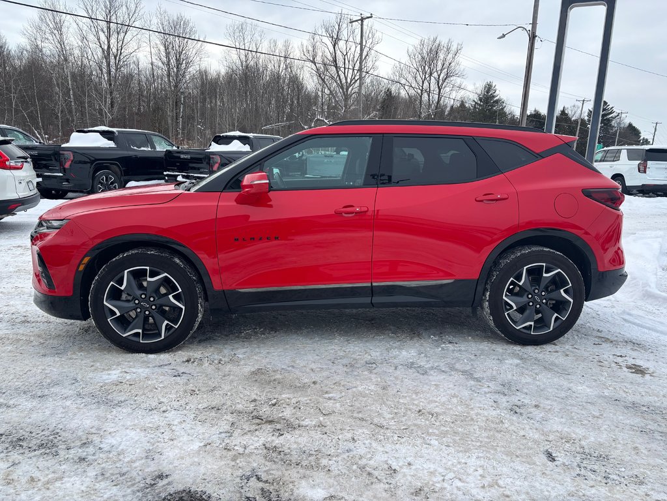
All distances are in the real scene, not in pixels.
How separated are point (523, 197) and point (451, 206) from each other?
0.60 meters

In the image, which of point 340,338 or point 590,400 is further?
point 340,338

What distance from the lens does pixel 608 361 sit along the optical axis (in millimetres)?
3592

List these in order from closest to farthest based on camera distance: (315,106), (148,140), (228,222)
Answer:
1. (228,222)
2. (148,140)
3. (315,106)

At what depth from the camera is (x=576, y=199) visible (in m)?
3.75

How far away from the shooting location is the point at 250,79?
188 ft

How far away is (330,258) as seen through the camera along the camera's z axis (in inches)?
141

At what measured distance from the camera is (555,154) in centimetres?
388

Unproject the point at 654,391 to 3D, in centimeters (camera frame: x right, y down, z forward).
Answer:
(212, 93, 312)

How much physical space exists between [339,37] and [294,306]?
5078cm

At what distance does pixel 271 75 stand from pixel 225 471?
59.7 m

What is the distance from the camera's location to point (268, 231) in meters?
3.48

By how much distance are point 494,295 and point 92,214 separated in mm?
3124

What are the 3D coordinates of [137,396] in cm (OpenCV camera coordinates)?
(-121, 90, 292)

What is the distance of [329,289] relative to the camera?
3645 millimetres

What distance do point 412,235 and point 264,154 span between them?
1.29 m

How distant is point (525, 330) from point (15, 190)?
810cm

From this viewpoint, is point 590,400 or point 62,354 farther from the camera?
point 62,354

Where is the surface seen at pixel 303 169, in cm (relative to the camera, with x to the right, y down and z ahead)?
(-24, -64, 375)

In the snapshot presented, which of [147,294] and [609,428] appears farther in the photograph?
[147,294]

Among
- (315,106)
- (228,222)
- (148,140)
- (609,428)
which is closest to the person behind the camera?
(609,428)

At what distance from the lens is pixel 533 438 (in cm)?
254

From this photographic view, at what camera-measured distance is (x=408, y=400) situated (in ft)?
9.56
